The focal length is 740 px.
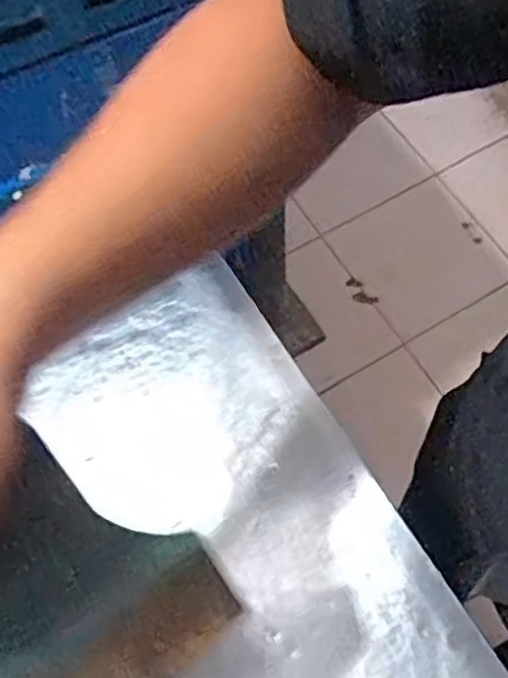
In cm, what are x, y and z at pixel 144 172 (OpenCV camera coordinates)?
(-4.1, -6.4, 29.4)

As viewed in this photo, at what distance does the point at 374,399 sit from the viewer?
1.392m

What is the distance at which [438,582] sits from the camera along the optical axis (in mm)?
468

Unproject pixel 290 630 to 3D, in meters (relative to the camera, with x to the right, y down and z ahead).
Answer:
(0.024, 0.185, 0.459)

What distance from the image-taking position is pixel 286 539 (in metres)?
0.487

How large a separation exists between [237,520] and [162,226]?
0.258 meters

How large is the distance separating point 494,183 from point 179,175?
137.6 cm

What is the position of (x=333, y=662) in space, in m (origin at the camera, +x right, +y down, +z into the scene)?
(0.050, 0.201, 0.448)

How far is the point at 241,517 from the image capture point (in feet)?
1.620

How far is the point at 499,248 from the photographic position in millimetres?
1570

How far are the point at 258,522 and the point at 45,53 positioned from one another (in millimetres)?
314

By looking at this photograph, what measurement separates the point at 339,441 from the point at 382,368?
91.4cm

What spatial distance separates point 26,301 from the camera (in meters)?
0.258

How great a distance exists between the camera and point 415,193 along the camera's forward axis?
4.928ft

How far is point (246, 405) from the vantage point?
20.94 inches

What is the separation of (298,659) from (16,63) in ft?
1.267

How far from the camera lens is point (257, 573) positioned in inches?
18.75
